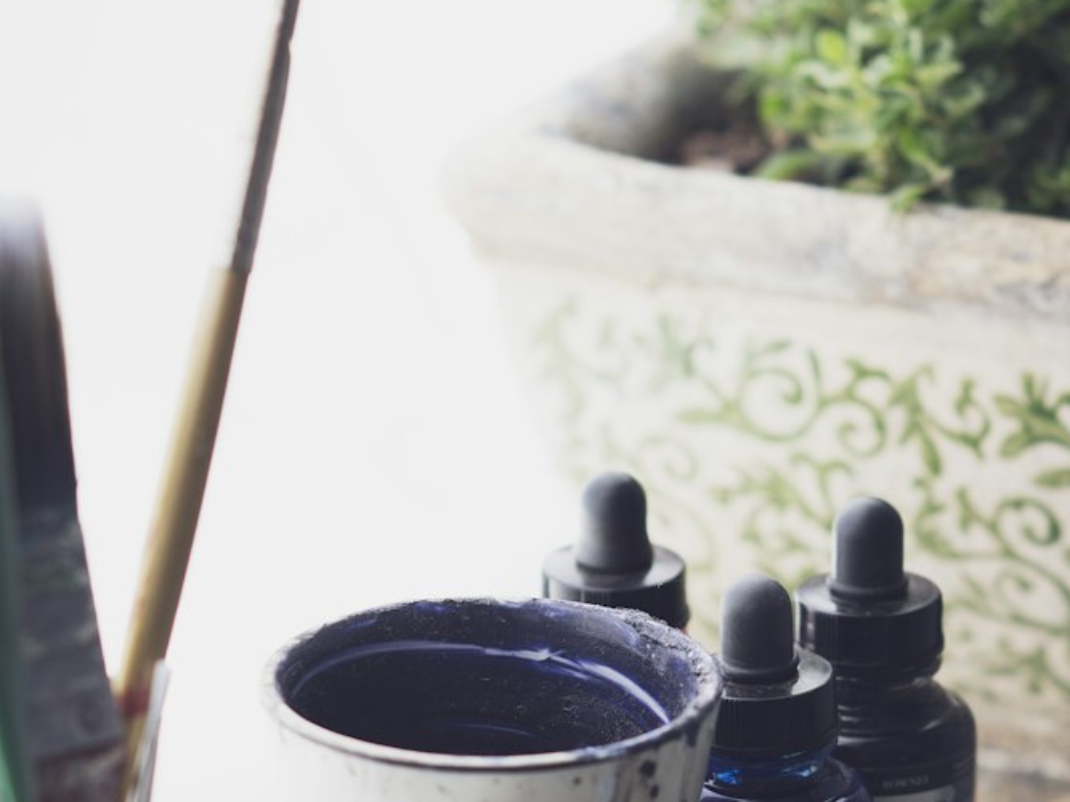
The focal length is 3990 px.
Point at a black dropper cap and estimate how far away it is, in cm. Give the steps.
Position in the image: (769, 677)
Edges: (748, 578), (786, 751)
Span in pixels = sqrt((786 - 748)^2 + (751 - 578)^2) = 177 px
Real span ≈ 3.6 cm
Depth = focal length * real span / span in pixels = 3990 * 3.6 / 177 = 81.2 cm
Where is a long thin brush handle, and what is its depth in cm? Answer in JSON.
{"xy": [209, 358], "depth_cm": 71.9}
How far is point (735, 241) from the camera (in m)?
0.99
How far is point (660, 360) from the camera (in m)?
1.01
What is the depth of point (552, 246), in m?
1.01
